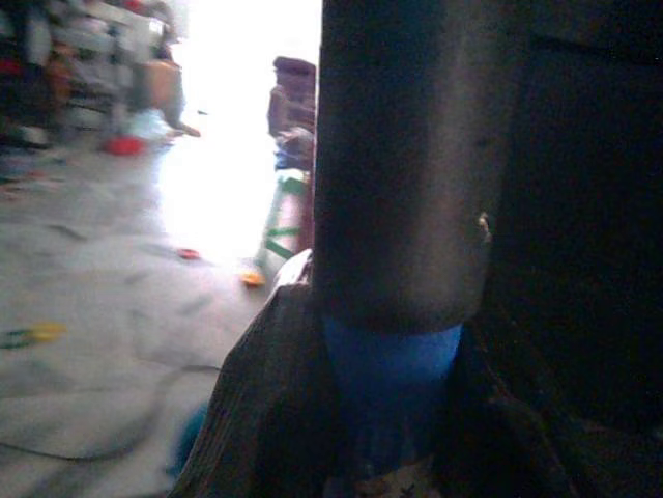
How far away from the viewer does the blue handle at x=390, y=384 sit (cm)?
6.4
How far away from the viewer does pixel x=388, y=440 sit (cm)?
6.7
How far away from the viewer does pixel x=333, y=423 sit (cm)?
6.6
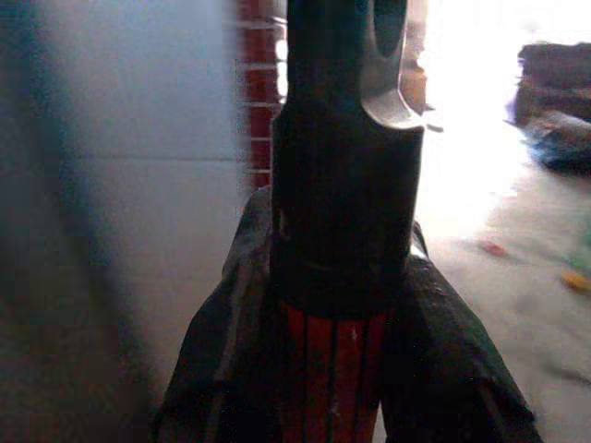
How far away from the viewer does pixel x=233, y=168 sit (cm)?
57.9
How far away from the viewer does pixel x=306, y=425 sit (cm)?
7.5
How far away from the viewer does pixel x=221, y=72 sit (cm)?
51.5
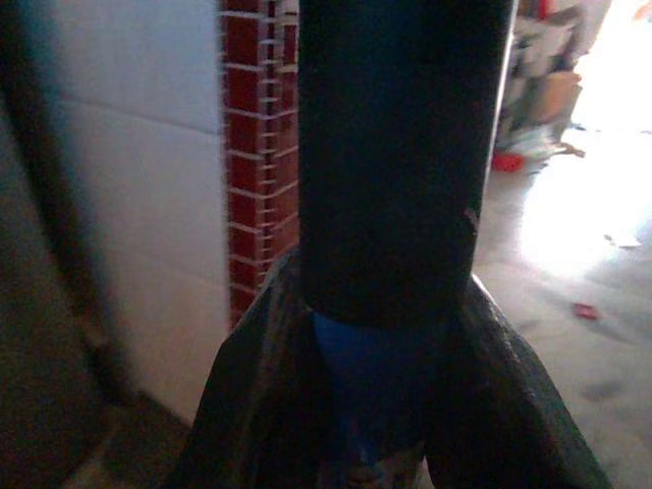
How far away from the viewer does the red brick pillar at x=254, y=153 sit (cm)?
46.6
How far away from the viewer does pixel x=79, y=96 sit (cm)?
59.7
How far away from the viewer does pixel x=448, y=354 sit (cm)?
6.5
